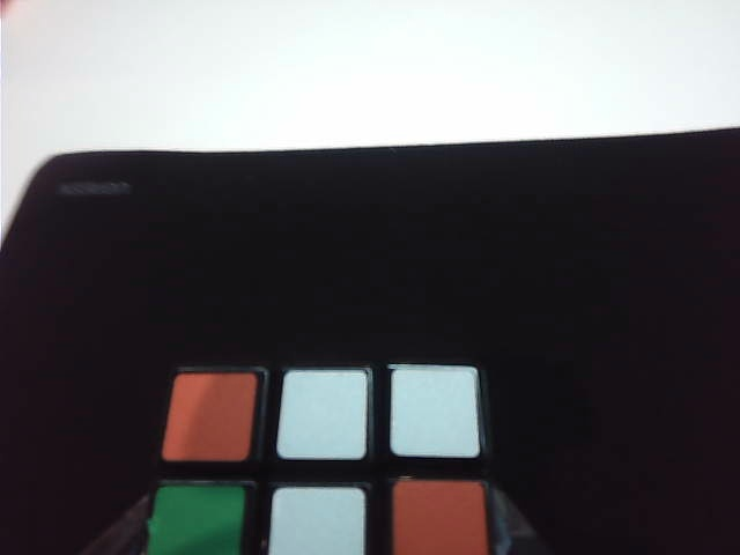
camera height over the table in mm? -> The camera is at 183 mm.
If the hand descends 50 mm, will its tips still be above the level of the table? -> yes
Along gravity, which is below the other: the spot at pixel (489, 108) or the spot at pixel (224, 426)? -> The spot at pixel (489, 108) is lower.
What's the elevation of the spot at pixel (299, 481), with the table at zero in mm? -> It's 90 mm up.
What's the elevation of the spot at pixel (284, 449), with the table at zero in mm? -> It's 90 mm up.
